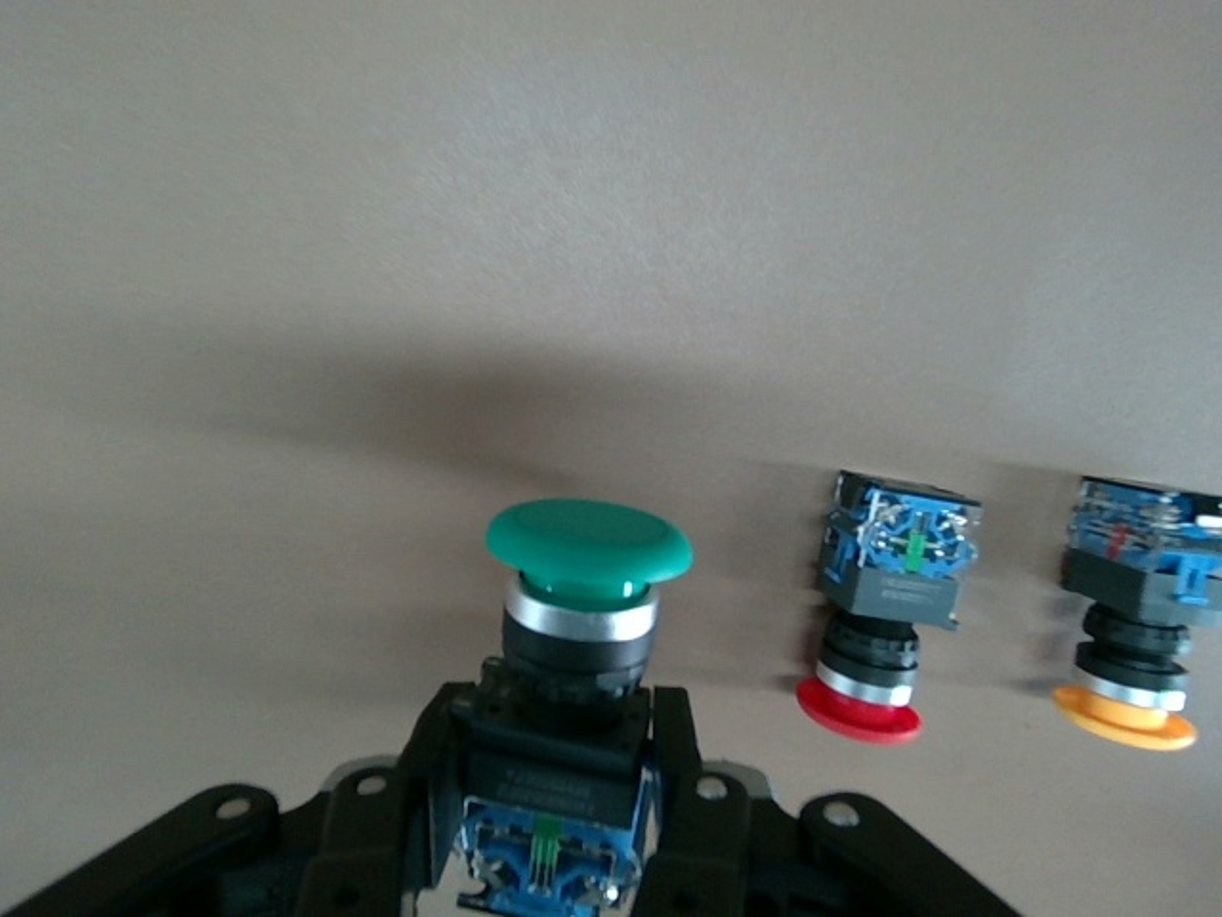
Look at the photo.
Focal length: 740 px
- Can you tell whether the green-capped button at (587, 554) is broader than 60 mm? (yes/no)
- no
